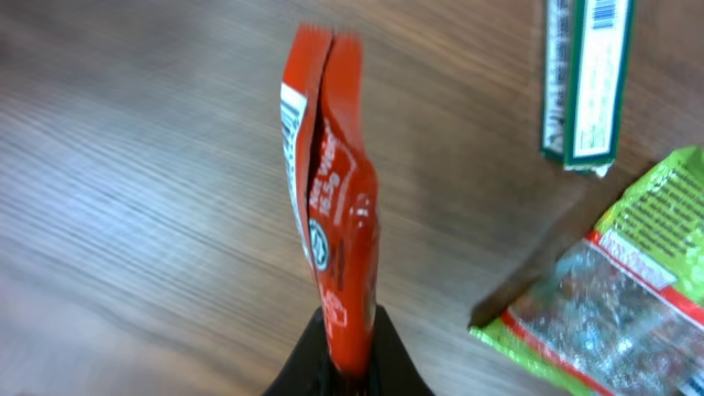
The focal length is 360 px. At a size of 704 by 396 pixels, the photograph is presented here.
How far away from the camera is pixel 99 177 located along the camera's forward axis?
21.0 centimetres

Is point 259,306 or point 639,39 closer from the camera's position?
point 639,39

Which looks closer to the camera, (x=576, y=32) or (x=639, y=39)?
(x=576, y=32)

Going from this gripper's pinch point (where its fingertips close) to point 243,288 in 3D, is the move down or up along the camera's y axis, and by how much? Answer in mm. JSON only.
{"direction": "down", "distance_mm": 26}

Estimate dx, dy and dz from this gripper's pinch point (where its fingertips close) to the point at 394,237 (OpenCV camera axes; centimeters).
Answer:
(2.6, -1.0, 12.8)

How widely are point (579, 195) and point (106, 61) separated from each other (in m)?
0.28

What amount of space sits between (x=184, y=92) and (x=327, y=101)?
0.16m

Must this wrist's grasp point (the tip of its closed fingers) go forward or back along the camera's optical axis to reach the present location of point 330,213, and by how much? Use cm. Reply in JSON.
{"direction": "back", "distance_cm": 3.2}

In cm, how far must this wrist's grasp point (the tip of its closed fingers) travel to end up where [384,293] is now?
14.6

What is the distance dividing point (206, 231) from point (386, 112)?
13.1 centimetres

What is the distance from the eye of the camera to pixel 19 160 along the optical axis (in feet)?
0.68

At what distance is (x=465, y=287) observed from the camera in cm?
23.5

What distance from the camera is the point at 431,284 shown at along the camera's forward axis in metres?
0.23

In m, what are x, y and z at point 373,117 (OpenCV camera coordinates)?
(0.011, -0.045, 0.198)

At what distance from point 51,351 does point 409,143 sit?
0.955ft

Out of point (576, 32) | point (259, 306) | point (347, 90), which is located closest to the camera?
point (347, 90)

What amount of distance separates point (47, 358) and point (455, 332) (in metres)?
0.29

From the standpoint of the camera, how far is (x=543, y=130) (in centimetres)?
19.8

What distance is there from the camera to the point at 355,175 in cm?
6.1

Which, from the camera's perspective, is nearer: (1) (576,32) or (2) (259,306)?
(1) (576,32)

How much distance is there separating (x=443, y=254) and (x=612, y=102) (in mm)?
120

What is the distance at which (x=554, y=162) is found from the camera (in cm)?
20.7

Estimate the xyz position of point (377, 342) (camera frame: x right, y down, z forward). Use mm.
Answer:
(5, 29, 72)

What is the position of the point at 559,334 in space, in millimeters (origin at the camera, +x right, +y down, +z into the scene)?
(128, 85, 220)

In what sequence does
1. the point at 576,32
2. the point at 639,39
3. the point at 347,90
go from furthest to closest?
the point at 639,39 > the point at 576,32 > the point at 347,90

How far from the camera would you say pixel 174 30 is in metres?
0.18

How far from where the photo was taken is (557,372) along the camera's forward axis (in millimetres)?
235
